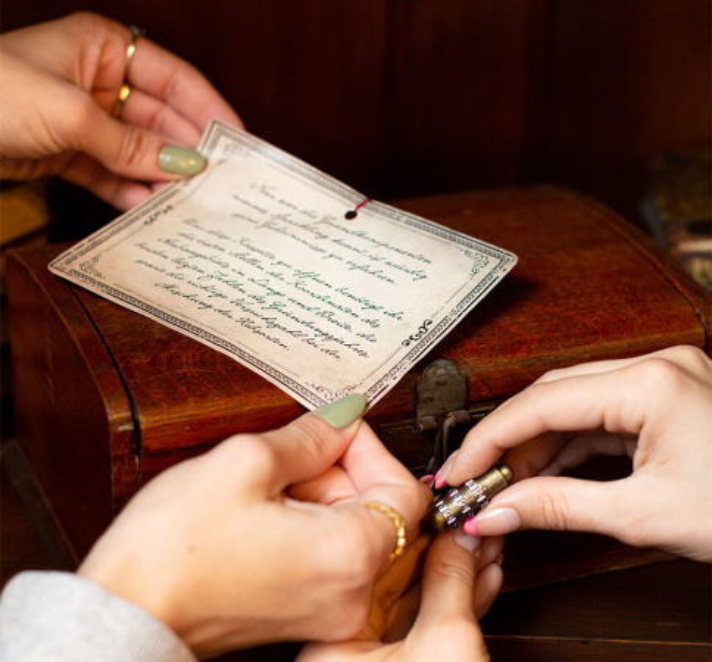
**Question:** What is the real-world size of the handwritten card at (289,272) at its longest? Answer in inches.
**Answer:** 6.2

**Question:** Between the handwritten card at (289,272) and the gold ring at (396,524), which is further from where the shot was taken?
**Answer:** handwritten card

